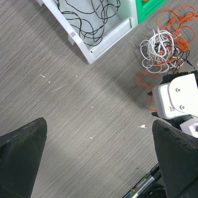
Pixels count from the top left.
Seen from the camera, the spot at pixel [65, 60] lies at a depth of 35.9 cm.
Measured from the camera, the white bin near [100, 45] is 32.2 cm away.
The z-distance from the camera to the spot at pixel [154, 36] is 34.2 cm.
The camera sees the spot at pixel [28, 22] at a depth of 33.7 cm.
